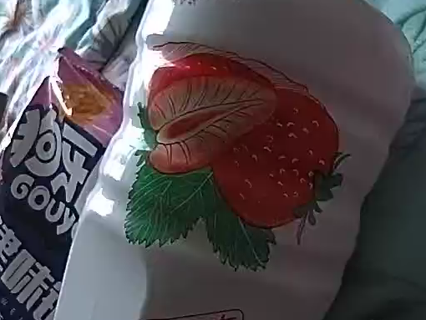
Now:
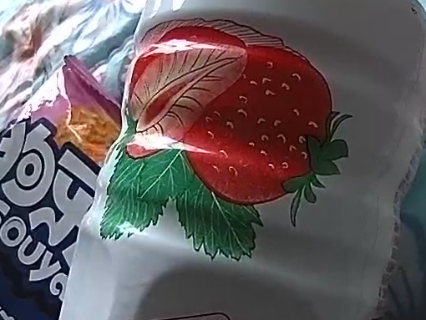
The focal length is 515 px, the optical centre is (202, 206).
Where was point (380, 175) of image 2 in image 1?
moved
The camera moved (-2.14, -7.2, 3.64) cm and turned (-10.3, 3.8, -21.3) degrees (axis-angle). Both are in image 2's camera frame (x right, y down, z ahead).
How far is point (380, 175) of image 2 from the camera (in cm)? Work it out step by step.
Same point in image 1: it moved, so can't triangulate
Depth by eye ≈ 8.5 cm
